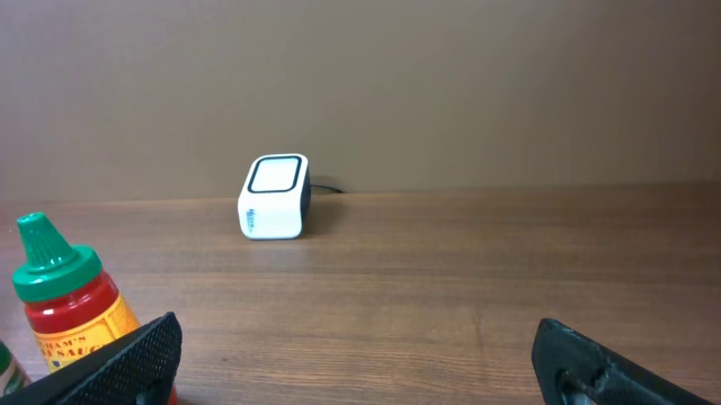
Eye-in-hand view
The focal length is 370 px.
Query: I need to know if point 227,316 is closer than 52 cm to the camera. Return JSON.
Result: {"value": true}
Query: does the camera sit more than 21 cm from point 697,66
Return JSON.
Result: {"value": true}
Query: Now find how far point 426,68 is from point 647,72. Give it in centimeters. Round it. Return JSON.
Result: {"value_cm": 31}
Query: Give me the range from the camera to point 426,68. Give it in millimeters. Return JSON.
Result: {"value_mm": 539}
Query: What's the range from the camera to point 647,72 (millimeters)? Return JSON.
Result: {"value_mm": 510}
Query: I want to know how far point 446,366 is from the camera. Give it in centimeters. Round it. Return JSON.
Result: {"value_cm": 30}
